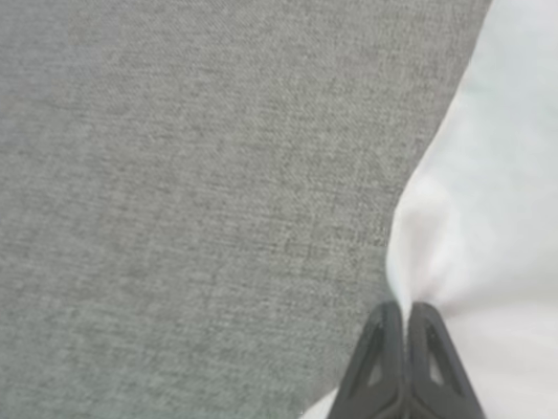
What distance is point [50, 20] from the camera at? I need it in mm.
167 millimeters
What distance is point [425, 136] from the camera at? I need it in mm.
118 millimeters
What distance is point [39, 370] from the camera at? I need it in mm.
107 millimeters
